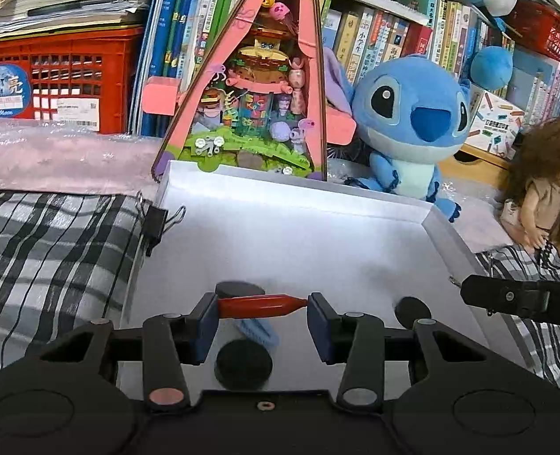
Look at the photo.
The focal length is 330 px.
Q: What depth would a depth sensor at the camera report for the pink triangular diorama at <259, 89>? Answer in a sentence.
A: Measured from the camera, the pink triangular diorama at <259, 89> is 11.4 inches away.
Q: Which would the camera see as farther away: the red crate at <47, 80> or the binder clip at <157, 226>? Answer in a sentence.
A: From the camera's viewpoint, the farther of the red crate at <47, 80> and the binder clip at <157, 226> is the red crate.
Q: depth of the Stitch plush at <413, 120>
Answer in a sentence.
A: The distance from the camera to the Stitch plush at <413, 120> is 12.1 inches.
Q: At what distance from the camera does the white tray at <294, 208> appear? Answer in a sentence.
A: The distance between the lens and the white tray at <294, 208> is 12.8 inches.
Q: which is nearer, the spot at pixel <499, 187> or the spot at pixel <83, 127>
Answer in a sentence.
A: The spot at pixel <499, 187> and the spot at pixel <83, 127> differ in depth, and the closer of them is the spot at pixel <83, 127>.
